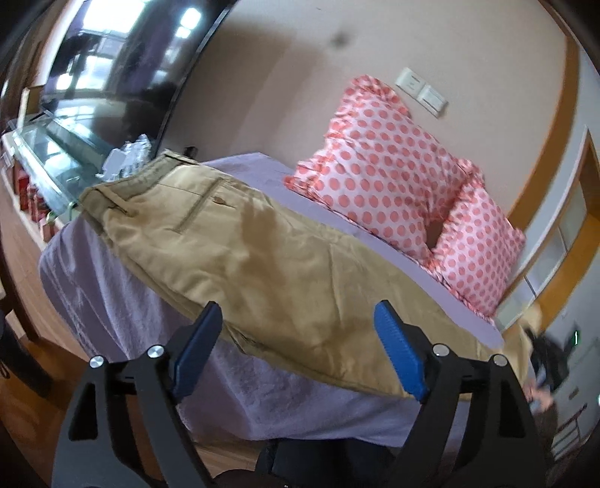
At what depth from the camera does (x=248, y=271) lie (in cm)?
16.7

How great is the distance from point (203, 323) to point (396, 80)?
0.793 m

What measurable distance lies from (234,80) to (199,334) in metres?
0.787

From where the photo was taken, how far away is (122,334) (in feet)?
0.535

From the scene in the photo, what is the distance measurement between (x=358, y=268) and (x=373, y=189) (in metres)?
0.287

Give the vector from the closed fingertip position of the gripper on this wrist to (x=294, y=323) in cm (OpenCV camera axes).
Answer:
(-0.3, 2.1, 3.0)

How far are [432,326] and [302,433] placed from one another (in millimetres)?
268

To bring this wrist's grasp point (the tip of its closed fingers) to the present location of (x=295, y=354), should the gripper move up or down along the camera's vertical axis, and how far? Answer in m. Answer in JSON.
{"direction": "down", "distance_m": 0.041}

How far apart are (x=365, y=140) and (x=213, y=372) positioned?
592 millimetres

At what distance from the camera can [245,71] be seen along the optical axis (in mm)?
575

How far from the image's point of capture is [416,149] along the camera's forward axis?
555mm

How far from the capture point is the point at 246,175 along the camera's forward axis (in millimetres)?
415

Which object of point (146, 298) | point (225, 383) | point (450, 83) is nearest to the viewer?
point (146, 298)

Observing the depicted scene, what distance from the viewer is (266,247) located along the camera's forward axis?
217 mm

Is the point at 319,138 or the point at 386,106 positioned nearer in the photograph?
the point at 386,106

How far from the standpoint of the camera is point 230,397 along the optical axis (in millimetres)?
221

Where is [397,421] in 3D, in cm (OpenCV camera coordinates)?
(13.8, 24.5, 22.9)

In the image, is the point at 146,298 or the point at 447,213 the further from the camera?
the point at 447,213

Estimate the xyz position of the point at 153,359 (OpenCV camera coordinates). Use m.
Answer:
(-0.051, 0.040, 0.062)

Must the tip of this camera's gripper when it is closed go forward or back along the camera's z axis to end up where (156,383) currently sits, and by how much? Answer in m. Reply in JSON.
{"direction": "back", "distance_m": 0.079}

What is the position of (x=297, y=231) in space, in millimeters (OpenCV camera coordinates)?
(-2, -18, 283)

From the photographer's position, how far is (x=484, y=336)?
1.569 ft

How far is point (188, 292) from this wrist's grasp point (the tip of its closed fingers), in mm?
71

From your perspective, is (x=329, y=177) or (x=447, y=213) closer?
(x=329, y=177)

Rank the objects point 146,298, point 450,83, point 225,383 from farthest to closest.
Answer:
point 450,83 > point 225,383 > point 146,298

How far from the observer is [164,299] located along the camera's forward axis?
0.138 metres

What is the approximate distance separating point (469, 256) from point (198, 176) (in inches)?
29.56
